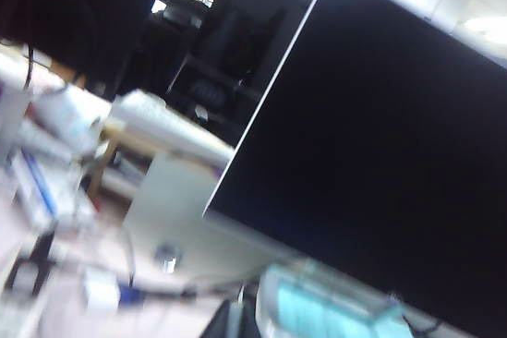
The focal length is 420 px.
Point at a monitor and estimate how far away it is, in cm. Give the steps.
Pixel: (407, 165)
Edges: (382, 291), (489, 58)
Apparent size = √((489 - 382)² + (291 - 58)²) = 256 px
Actual size ≈ 30.4 cm
Distance = focal length × actual size / apparent size = 420 × 30.4 / 256 = 49.9 cm
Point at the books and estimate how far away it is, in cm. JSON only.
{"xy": [328, 323], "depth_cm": 55.9}
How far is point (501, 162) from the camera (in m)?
0.491
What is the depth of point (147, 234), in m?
0.687
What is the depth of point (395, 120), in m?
0.472
